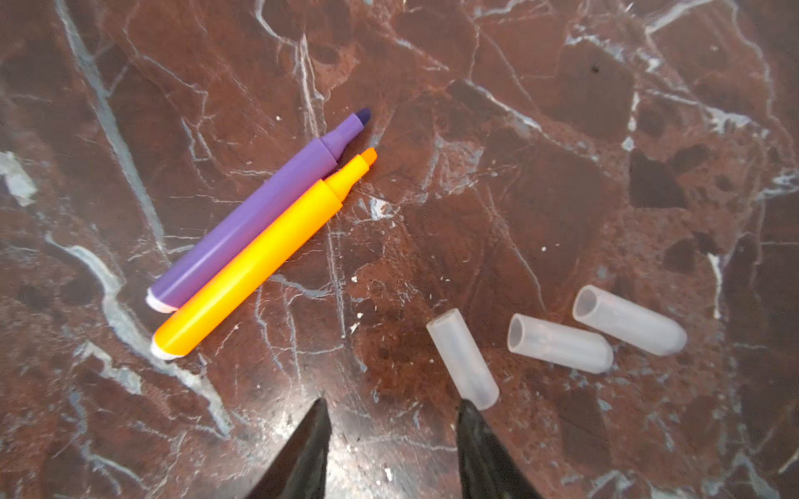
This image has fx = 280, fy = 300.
Reading the picture downward from its upper edge, which comes last, the translucent pen cap at (450, 335) or the purple pen at (314, 161)?
Answer: the translucent pen cap
If the robot shifts sideways to the camera's left, does it go toward or away from the orange pen at (195, 319)?
Answer: toward
Which way, left or right, should you tell someone standing in front of the camera and facing it to turn so the orange pen at (195, 319) is straight ahead?
Answer: right
Starting your eye at the translucent pen cap at (450, 335) in the image and moving it to the purple pen at (314, 161), does your gaze move left or right?
Answer: left
If every pixel's x is replaced by image width minus x, does the translucent pen cap at (450, 335) then sit to the left or right of the purple pen at (314, 161)?
Answer: left
Scanning the photo from top to bottom, do you reach the translucent pen cap at (450, 335) before the purple pen at (314, 161)?
Answer: no
